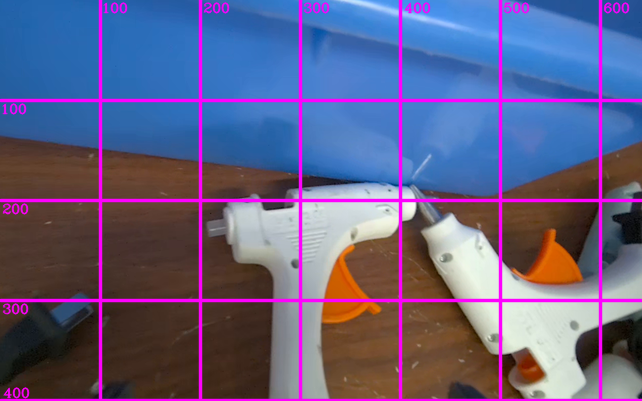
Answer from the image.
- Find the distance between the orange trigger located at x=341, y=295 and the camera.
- 0.169 meters
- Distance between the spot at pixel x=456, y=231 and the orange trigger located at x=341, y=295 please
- 0.070 meters
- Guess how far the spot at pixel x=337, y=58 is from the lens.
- 0.100 meters
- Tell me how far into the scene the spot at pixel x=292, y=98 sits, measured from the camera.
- 0.120 meters
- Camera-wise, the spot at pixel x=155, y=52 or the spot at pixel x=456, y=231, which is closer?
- the spot at pixel x=155, y=52
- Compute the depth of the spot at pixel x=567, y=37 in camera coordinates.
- 0.097 meters
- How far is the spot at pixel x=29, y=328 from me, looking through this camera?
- 0.111 meters
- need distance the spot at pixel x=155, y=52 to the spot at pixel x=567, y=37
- 0.112 meters
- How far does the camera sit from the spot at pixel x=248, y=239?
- 0.152 meters
